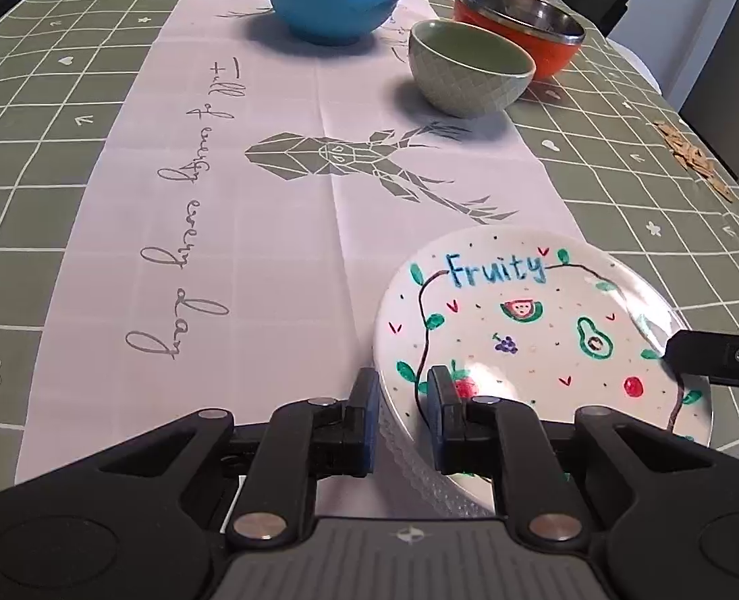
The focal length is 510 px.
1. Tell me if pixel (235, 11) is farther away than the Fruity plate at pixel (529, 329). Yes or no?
Yes.
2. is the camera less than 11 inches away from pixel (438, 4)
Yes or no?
No.
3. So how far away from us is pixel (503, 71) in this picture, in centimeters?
Estimated at 36.9 centimeters.
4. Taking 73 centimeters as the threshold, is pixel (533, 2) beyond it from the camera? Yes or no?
No.
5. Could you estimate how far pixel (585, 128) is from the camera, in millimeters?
It's 403 millimeters away.
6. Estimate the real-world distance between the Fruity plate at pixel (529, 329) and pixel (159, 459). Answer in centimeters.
It's about 15.6 centimeters.
